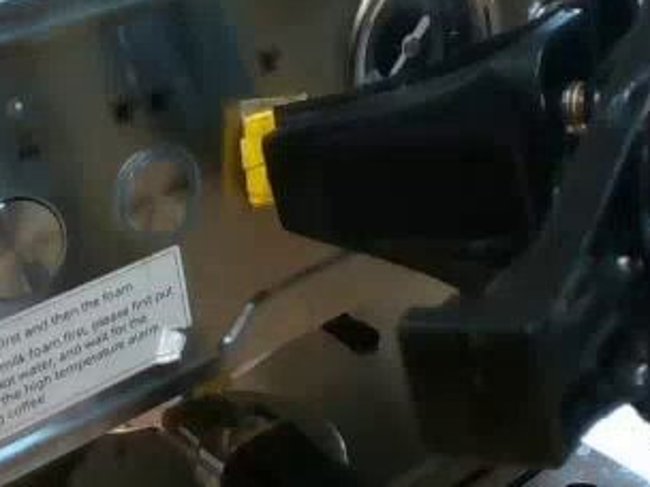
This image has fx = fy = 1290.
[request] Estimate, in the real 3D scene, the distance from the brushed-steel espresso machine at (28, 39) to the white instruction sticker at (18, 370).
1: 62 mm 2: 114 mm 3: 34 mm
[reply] 1
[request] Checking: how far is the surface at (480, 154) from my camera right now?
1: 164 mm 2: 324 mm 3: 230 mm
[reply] 3
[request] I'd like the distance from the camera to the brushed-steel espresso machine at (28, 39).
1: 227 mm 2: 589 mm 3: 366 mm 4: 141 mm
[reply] 1
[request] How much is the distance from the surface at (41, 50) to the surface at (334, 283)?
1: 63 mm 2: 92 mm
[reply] 2
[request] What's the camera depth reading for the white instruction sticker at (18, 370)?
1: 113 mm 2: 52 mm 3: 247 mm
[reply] 3
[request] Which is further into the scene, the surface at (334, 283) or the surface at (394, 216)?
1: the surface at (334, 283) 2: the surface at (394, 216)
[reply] 1
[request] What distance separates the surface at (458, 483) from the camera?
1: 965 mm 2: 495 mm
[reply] 2
